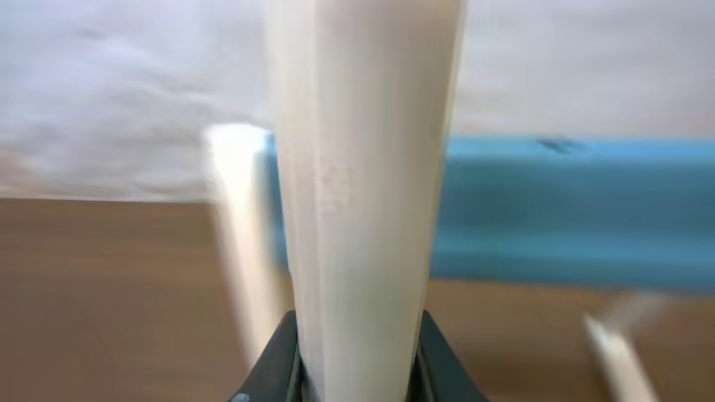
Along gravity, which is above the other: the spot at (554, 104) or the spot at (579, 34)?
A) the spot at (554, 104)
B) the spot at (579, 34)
B
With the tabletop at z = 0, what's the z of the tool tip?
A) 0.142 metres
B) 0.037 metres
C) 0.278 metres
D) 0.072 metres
C
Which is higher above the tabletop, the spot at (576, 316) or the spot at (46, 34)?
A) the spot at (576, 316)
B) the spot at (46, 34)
B
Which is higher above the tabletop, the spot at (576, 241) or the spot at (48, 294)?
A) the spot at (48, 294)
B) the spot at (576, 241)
B
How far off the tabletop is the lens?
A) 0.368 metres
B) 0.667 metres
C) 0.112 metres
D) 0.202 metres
A
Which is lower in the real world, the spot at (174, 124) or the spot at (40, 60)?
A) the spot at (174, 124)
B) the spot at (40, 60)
A
